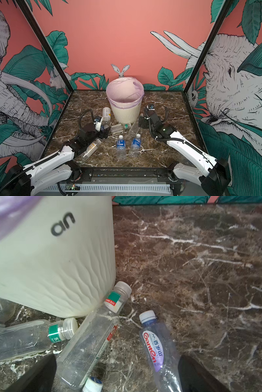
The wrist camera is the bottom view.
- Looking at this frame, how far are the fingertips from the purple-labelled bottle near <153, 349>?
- 6.1 in
